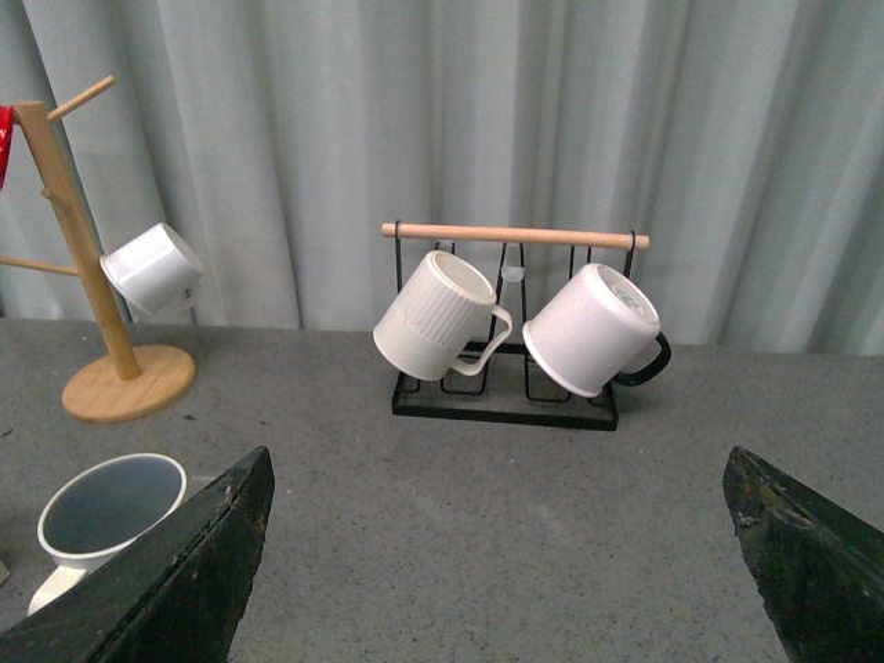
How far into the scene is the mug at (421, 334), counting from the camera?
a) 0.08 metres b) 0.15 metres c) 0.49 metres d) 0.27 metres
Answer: c)
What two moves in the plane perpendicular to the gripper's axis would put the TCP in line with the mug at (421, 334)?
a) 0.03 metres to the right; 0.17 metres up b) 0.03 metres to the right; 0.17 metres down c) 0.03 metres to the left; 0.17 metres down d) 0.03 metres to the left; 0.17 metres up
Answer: c)
